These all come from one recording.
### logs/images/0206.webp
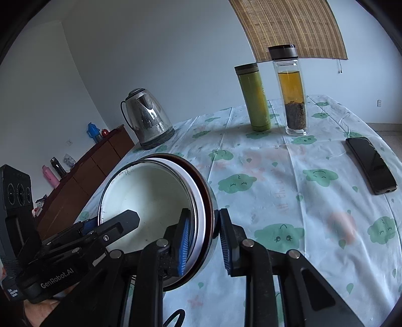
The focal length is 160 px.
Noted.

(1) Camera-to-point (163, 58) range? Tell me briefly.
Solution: Point (163, 58) sits about 141.6 cm away.
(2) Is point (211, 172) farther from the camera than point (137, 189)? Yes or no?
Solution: Yes
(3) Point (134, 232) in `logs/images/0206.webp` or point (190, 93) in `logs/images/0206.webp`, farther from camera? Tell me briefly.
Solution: The more distant is point (190, 93) in `logs/images/0206.webp`.
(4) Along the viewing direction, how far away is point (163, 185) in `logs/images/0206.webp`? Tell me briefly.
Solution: That's 14.6 cm.
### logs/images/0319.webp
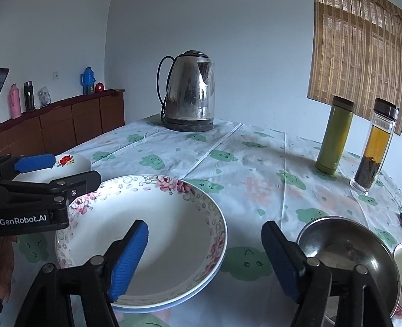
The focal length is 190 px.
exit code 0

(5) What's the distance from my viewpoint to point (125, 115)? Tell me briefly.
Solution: 237.4 cm from the camera.
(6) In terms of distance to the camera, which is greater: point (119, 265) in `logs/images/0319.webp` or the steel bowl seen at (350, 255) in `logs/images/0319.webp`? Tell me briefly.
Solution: It's the steel bowl seen at (350, 255) in `logs/images/0319.webp`.
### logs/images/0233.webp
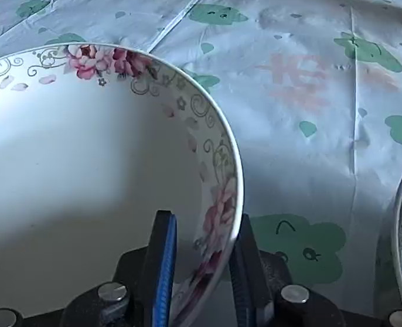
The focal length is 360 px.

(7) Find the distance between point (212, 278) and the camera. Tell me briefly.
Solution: The depth is 10.4 cm.
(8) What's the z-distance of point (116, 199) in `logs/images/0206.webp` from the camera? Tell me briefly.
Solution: I'd estimate 14.4 cm.
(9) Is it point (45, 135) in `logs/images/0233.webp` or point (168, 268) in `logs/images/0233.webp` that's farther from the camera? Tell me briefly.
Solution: Point (45, 135) in `logs/images/0233.webp` is deeper.
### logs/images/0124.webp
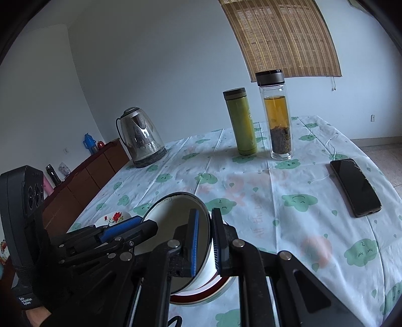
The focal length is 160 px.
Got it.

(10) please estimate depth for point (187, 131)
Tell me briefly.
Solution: Roughly 195.2 cm from the viewpoint.
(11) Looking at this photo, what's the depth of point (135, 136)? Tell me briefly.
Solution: Somewhere near 58.2 cm.
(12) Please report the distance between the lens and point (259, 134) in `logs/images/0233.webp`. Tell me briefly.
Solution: It's roughly 21.6 cm from the lens.
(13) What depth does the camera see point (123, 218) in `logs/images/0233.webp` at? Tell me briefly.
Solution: Depth: 15.5 cm.
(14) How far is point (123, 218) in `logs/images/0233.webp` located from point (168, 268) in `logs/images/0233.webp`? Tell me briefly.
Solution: Roughly 6.7 cm in a straight line.
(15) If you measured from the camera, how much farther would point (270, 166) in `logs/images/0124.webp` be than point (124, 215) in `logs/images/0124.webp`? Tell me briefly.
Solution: My estimate is 4.7 cm.
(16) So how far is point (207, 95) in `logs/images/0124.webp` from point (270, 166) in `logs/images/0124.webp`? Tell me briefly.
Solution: The distance is about 153.0 cm.
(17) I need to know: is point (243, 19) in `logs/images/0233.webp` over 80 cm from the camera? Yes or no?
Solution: No
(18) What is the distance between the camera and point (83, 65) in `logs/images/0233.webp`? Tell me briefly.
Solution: The depth is 18.1 cm.
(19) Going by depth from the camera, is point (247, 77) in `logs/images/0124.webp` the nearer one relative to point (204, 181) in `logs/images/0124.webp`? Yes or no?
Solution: No
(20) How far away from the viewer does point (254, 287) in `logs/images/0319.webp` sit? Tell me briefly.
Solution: I'd say 14.4 cm.
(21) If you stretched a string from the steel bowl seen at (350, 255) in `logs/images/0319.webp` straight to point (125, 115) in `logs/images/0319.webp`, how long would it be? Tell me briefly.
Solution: Straight line: 266.7 cm.
